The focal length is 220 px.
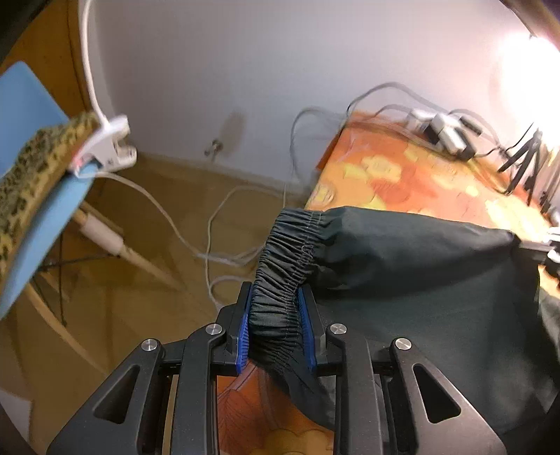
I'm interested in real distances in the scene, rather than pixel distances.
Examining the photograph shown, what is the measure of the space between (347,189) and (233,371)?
23.5 cm

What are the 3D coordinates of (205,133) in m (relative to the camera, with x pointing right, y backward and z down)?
(-0.268, -0.724, -0.375)

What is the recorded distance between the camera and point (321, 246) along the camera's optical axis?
0.129 meters

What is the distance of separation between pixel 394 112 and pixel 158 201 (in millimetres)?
836

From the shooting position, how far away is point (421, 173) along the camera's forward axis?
27.6 cm

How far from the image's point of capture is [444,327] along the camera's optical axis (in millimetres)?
120

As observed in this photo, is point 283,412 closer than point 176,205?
Yes

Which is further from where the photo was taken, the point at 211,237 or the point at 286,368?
the point at 211,237

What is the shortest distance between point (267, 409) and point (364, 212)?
0.157m

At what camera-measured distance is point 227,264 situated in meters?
0.589

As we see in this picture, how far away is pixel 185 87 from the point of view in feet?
1.941

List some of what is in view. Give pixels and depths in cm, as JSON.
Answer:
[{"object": "dark green pants", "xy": [420, 273], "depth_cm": 13.1}, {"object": "gathered elastic waistband", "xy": [284, 259], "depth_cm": 11.8}]

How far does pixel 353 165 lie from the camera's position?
284 millimetres

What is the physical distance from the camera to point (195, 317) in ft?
1.622

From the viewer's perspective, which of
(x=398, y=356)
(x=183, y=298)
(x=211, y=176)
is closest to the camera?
(x=398, y=356)

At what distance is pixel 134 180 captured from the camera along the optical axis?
85.5 centimetres

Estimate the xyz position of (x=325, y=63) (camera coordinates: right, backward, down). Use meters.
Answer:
(0.118, -0.396, -0.413)

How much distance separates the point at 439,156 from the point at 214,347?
0.465 m
